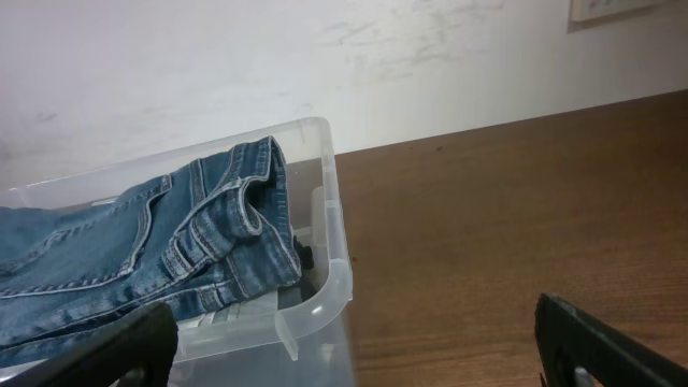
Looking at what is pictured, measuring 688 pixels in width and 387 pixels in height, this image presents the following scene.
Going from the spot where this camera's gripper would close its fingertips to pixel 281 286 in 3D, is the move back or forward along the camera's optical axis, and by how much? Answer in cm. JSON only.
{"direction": "forward", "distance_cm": 14.4}

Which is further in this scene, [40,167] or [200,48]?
[40,167]

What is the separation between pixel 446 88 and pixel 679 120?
328 millimetres

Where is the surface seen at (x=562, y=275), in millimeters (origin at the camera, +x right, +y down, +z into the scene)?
(195, 73, 303)

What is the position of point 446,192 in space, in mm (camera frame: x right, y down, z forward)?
(138, 1, 454)

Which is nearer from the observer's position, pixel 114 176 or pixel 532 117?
pixel 114 176

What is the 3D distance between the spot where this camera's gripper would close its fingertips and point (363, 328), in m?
0.221

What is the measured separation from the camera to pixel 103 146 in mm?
654

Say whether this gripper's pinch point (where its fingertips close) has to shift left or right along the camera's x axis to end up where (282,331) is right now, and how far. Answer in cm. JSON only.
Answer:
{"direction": "left", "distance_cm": 2.7}

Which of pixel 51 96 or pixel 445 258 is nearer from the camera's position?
pixel 445 258

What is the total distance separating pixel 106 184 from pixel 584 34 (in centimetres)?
71.5

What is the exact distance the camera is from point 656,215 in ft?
1.128

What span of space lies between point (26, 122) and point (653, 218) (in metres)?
0.942

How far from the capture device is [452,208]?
42.3 centimetres

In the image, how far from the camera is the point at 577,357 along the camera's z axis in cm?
7.5

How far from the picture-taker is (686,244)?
1.003 ft

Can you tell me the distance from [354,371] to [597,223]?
0.283 m

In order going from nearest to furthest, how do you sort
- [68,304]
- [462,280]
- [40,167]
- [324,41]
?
[68,304], [462,280], [324,41], [40,167]

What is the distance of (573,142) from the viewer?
50.2cm

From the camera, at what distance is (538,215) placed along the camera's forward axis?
1.246 feet

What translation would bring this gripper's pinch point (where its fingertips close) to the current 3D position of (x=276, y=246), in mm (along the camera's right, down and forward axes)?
(-44, 3, 144)

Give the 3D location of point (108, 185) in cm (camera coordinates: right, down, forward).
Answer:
(-28.0, -0.8, 41.5)

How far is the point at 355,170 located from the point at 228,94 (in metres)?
0.259

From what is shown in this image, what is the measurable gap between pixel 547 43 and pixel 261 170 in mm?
514

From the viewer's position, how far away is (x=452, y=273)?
0.332 meters

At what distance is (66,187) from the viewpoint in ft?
1.362

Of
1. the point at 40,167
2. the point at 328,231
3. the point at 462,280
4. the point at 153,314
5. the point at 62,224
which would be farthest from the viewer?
the point at 40,167
